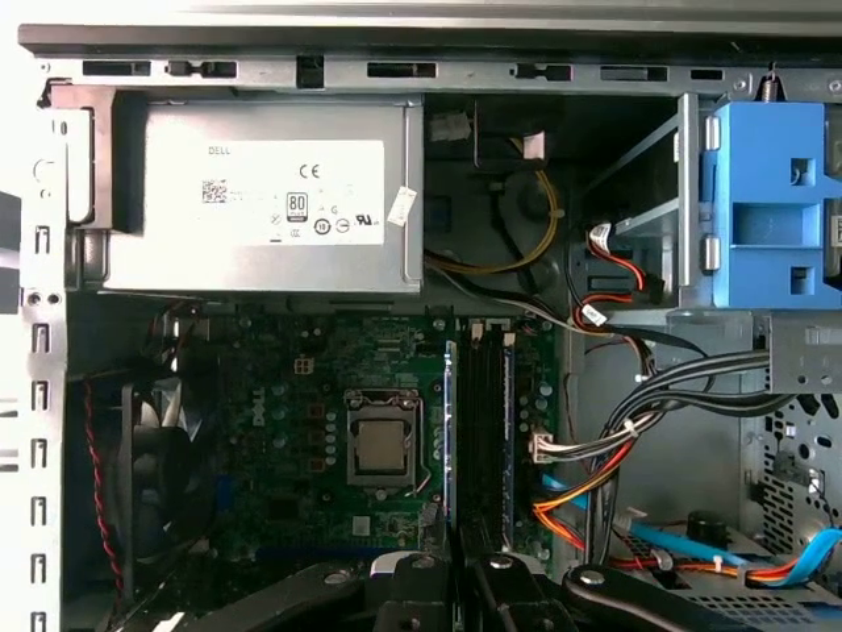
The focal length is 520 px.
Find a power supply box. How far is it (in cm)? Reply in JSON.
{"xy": [279, 194], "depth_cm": 21.3}
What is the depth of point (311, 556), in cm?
35.0
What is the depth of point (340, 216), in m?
0.213
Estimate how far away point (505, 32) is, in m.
0.198
